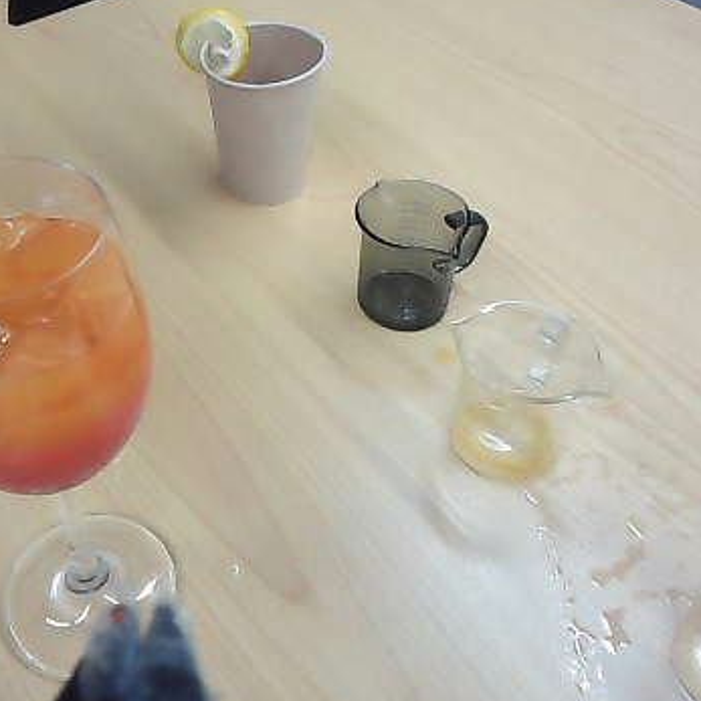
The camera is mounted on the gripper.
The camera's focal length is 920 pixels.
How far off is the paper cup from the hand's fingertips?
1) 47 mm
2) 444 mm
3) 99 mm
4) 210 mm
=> 2) 444 mm
